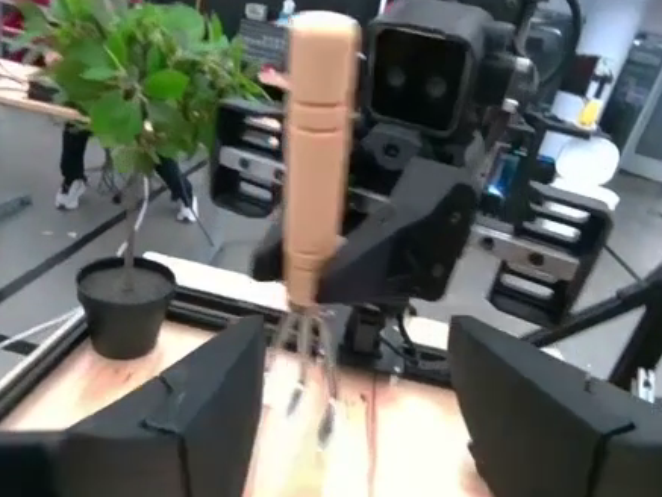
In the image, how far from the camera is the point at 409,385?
69.8cm

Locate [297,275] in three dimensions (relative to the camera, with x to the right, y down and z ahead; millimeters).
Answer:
(-11, 9, 160)

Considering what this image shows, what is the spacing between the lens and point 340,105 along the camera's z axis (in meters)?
0.13

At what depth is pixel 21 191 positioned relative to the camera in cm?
292.0

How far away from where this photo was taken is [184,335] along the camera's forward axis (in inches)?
27.02

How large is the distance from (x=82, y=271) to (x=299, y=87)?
580 mm

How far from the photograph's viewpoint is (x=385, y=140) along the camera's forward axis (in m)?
0.22

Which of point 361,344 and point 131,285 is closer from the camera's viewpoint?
point 131,285

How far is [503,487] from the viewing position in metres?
0.08

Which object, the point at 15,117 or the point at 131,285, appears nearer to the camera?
the point at 131,285

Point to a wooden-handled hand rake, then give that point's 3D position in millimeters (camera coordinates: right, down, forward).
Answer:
[318, 159], at (-4, -25, 137)

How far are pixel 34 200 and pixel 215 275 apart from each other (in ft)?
8.44

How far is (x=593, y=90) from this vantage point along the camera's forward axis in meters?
3.63

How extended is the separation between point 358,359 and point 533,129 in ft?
11.84

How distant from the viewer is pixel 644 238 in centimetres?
473.4

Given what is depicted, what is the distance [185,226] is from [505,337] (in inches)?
116.97

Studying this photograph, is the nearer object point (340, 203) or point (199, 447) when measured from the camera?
point (199, 447)

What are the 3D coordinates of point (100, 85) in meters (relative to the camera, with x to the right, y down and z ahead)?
(-0.216, -0.152, 0.451)
